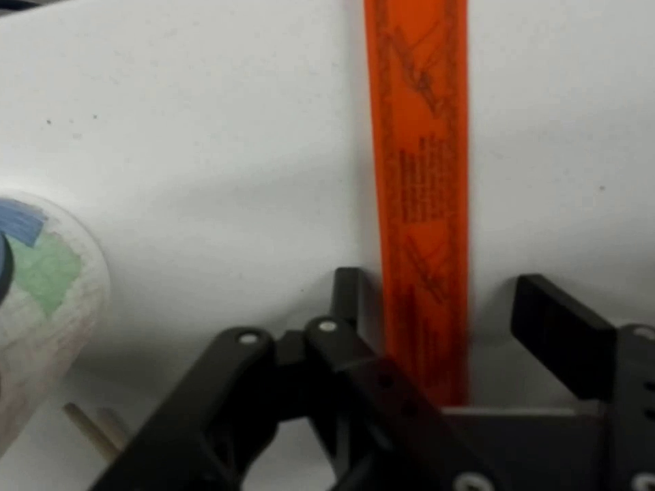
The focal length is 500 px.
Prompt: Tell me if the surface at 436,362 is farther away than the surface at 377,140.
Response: Yes.

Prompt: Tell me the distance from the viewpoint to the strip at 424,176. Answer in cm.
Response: 14.6 centimetres.

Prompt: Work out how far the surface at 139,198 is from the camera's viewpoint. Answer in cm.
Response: 15.9 centimetres.

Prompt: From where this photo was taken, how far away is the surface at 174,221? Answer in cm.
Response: 16.1 centimetres.

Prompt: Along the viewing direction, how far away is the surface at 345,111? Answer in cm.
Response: 14.2 centimetres.

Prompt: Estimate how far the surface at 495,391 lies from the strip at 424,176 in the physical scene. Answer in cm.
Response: 8.1 centimetres.

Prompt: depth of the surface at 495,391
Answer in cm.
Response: 17.2 centimetres.

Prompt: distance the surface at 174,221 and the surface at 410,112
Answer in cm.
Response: 8.0 centimetres.

